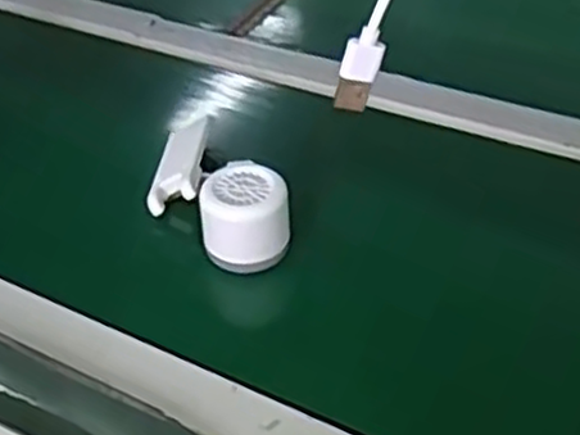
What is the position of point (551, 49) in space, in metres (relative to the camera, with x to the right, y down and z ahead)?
(0.263, -0.169, 0.927)

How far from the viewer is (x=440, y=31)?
3.221 feet

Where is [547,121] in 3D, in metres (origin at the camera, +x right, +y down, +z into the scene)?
(0.200, -0.074, 0.710)

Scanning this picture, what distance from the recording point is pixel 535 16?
0.934 m

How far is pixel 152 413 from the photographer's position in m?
0.488

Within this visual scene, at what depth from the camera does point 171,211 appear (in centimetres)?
64.9

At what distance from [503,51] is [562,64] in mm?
63

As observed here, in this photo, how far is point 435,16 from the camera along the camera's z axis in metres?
0.984

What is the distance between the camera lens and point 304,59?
2.580 feet

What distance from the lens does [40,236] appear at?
0.688 m

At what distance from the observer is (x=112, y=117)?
2.573 ft

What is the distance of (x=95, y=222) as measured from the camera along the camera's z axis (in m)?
0.712

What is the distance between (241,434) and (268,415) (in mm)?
20

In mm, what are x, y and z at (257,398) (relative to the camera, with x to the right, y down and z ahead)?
(-20, 105, 498)
